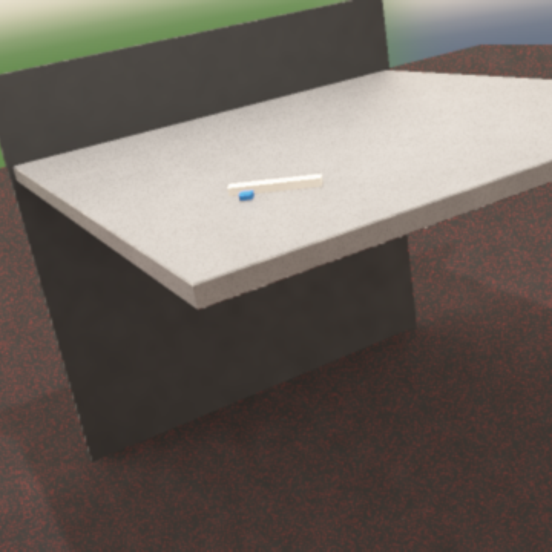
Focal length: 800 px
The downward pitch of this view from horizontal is 21°.
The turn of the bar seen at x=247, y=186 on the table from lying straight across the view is 10°.
